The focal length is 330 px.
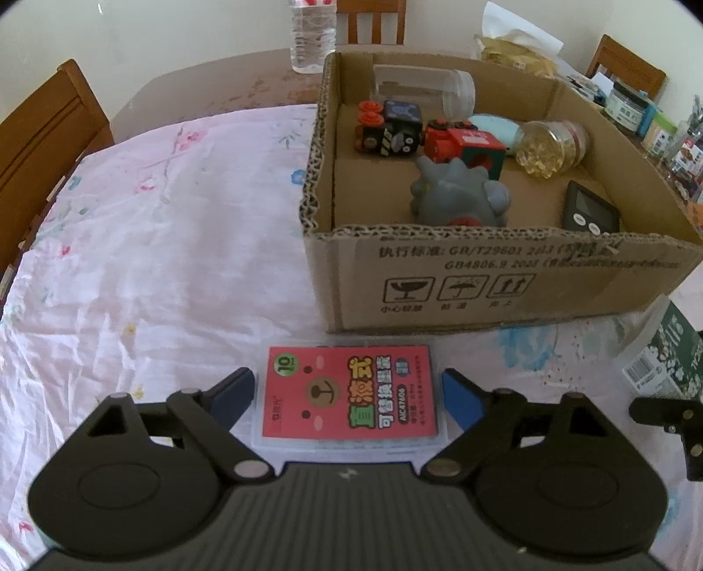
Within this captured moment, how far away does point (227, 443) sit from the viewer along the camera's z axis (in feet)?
0.221

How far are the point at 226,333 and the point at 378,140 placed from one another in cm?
16.7

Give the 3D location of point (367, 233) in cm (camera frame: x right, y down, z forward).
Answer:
(0.7, -2.0, 10.5)

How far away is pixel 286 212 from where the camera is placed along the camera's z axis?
0.217 metres

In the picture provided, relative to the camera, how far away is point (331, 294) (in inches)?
5.24

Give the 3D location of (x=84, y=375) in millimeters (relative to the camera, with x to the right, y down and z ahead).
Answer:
(-162, 49, 149)

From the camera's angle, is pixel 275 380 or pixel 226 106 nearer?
pixel 275 380

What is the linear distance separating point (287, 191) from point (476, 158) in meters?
0.135

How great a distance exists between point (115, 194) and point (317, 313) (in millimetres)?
236

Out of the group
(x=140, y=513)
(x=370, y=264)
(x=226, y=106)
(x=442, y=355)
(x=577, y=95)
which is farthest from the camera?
(x=226, y=106)

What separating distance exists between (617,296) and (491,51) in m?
0.427

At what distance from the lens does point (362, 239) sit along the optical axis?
0.345 ft

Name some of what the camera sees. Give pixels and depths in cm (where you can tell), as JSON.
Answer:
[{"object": "flat red refill case", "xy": [349, 393], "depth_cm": 14.6}, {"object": "grey toy", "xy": [457, 195], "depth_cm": 12.3}, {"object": "water bottle", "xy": [312, 37]}, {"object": "cardboard box", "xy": [483, 234], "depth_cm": 10.6}]

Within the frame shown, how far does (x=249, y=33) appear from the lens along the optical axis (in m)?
0.848

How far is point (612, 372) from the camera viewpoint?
152 millimetres

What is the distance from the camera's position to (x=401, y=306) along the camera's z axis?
0.144 metres

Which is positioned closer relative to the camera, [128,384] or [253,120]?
[128,384]

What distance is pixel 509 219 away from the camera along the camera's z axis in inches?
7.71
